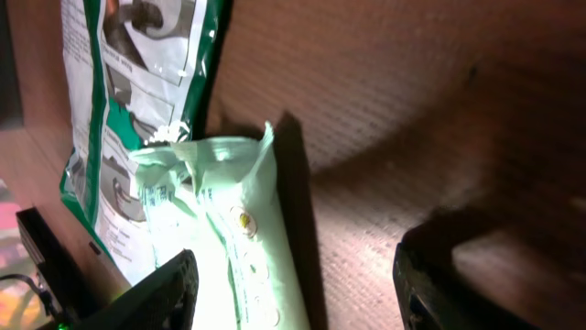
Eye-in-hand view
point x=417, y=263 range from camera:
8 cm.
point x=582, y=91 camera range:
6 cm.
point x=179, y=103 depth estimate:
13 cm.
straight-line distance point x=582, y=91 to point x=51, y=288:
46 cm.
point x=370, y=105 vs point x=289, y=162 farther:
Point x=289, y=162.
